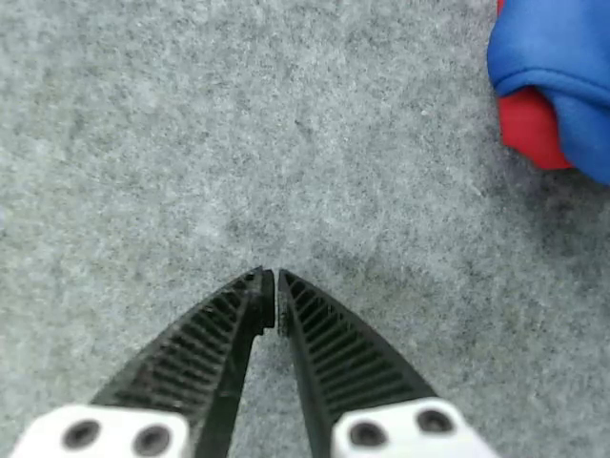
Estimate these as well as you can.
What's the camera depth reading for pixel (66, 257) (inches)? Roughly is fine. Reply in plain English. 5 inches or so.
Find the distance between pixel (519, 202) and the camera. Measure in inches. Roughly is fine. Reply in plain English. I'd say 6 inches.
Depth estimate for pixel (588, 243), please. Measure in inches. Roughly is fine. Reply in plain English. Looks like 6 inches.
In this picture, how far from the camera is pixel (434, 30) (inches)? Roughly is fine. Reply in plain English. It's about 6 inches away.
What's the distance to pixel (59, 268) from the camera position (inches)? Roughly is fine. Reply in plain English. The depth is 5 inches.
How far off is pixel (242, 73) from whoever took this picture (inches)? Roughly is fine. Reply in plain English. Close to 6 inches.
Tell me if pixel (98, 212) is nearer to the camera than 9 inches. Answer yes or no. Yes.
